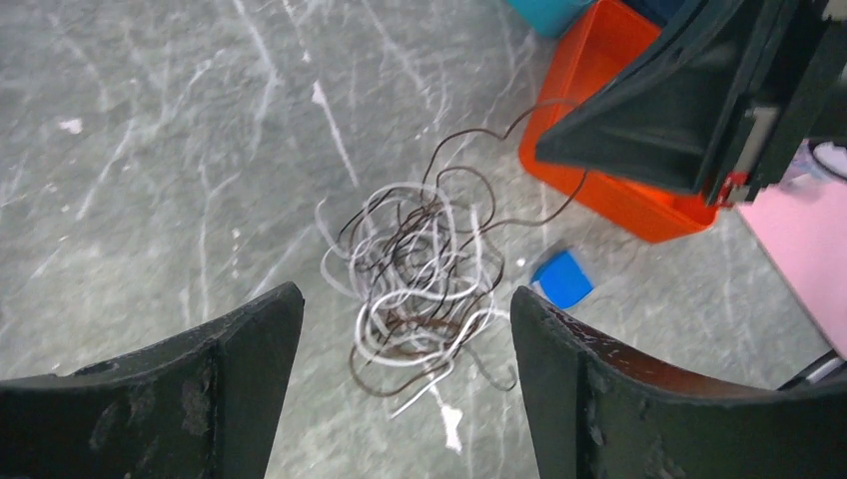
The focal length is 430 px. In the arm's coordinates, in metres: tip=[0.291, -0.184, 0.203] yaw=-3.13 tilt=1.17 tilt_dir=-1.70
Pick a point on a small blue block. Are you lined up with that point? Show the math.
Small blue block: pixel (559, 278)
Going straight down, the gripper lands at: (336, 328)
Gap right in the picture ≈ 0.187 m
Gap up in the picture ≈ 0.045 m
Picture right, in the arm's axes = (cos(yaw), sin(yaw)) = (cos(-3.13), sin(-3.13)) = (-1.000, -0.012)
Picture up, in the arm's axes = (-sin(yaw), cos(yaw)) = (0.012, -1.000)
Move = gap right × picture right + gap up × picture up = 0.187 × (-1.000, -0.012) + 0.045 × (0.012, -1.000) = (-0.186, -0.047) m
Target = tip + move = (0.291, -0.184) + (-0.186, -0.047) = (0.105, -0.231) m
Length of the move = √((-0.186)² + (-0.047)²) = 0.192 m
Lined up (within 0.02 m)? 0.192 ≥ 0.02, so no
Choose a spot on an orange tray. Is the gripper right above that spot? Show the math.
Orange tray: pixel (607, 39)
Going straight down, the gripper lands at: (336, 328)
Gap right in the picture ≈ 0.263 m
Gap up in the picture ≈ 0.306 m
Picture right, in the arm's axes = (cos(yaw), sin(yaw)) = (cos(-3.13), sin(-3.13)) = (-1.000, -0.012)
Picture up, in the arm's axes = (-sin(yaw), cos(yaw)) = (0.012, -1.000)
Move = gap right × picture right + gap up × picture up = 0.263 × (-1.000, -0.012) + 0.306 × (0.012, -1.000) = (-0.259, -0.309) m
Target = tip + move = (0.291, -0.184) + (-0.259, -0.309) = (0.032, -0.493) m
Length of the move = √((-0.259)² + (-0.309)²) = 0.403 m
Lined up (within 0.02 m)? 0.403 ≥ 0.02, so no
